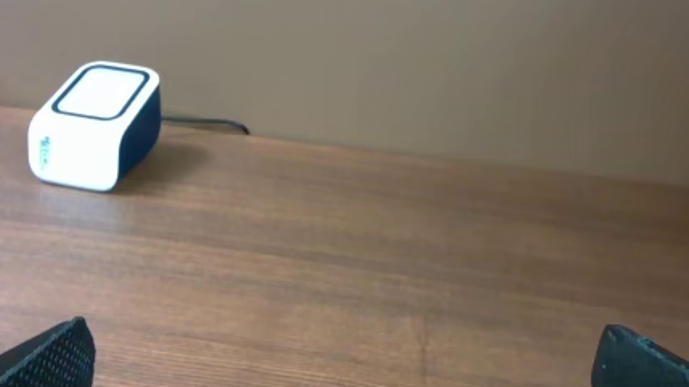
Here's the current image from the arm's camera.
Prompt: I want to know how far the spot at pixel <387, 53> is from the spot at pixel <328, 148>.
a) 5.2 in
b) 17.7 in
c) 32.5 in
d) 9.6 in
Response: a) 5.2 in

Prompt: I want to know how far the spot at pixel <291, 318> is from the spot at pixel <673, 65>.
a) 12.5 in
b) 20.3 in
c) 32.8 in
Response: b) 20.3 in

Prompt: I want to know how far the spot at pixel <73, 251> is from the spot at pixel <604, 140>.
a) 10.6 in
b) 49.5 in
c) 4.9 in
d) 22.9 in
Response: d) 22.9 in

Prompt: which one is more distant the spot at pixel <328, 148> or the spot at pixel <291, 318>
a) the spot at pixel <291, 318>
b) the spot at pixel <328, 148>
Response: b) the spot at pixel <328, 148>

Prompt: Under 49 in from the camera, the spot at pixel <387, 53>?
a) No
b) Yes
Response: b) Yes

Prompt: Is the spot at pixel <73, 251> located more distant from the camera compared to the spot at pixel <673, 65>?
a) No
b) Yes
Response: a) No

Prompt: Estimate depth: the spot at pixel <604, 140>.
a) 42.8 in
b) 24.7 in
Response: b) 24.7 in

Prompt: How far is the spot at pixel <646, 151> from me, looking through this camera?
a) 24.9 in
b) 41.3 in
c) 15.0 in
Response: a) 24.9 in

